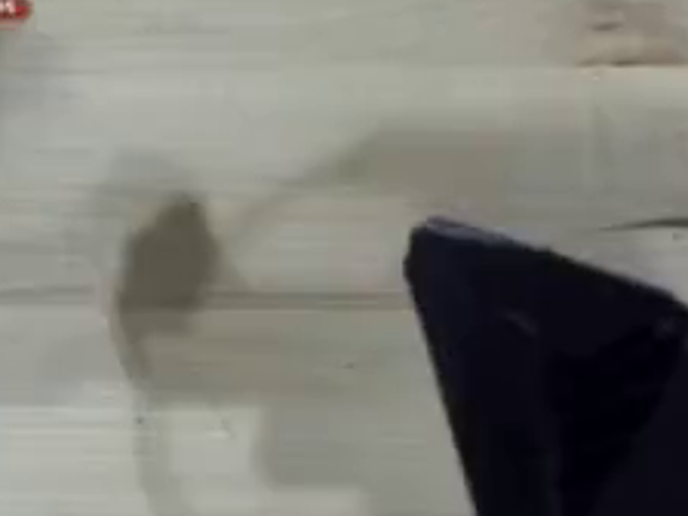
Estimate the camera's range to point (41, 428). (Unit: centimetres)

42.3

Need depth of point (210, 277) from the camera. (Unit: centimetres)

42.6

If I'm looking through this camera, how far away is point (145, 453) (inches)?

16.7

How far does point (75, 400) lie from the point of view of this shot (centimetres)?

42.3

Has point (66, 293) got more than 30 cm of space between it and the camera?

yes

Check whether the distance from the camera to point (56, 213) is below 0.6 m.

yes

